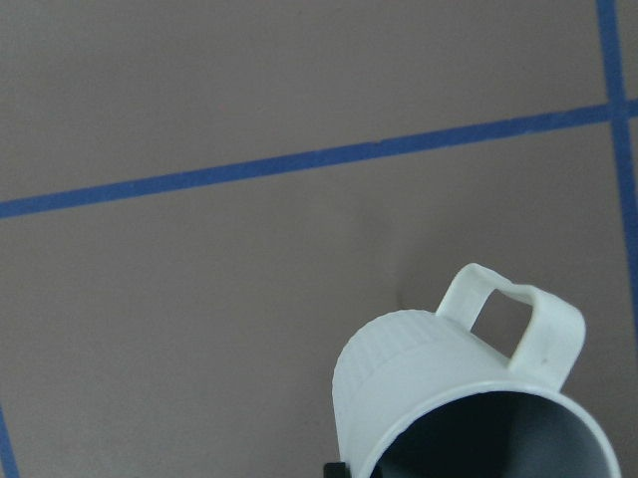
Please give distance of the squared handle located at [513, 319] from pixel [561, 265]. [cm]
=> 4.0 cm
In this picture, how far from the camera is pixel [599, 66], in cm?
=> 24.8 cm
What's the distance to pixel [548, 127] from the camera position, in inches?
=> 10.0 in
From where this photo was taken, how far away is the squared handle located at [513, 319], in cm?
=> 26.6 cm
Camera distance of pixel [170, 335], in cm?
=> 28.0 cm
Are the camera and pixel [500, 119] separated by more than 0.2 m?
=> Yes
